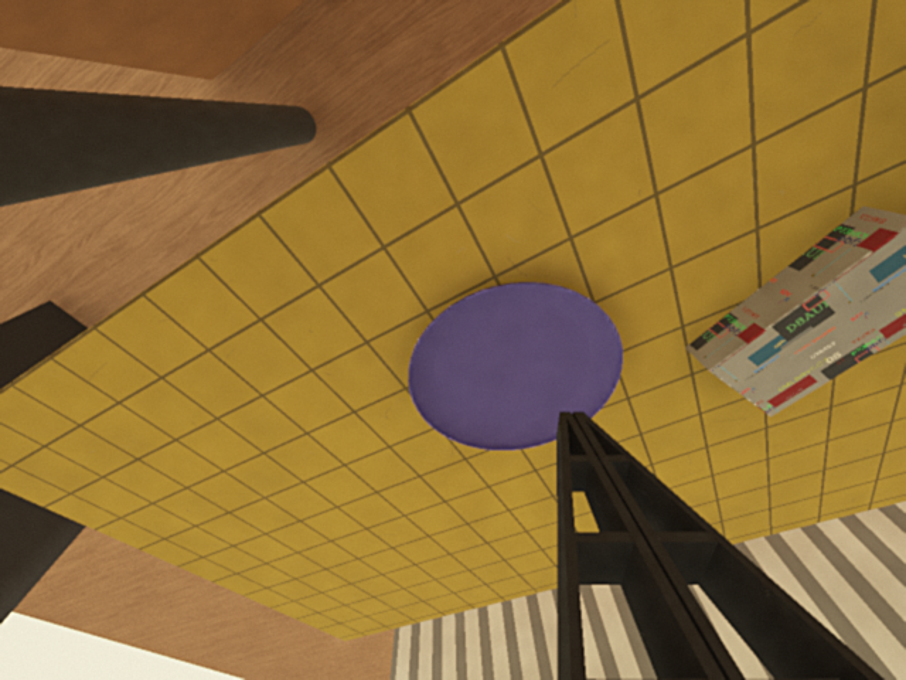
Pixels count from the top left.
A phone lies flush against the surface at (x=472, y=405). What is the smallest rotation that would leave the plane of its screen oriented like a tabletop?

0 degrees

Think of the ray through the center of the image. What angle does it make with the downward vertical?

33 degrees

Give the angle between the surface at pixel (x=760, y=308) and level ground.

90 degrees

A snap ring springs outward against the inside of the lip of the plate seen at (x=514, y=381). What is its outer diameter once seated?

14.1 centimetres

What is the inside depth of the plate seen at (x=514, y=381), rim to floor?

1.1 centimetres

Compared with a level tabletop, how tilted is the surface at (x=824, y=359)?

0 degrees

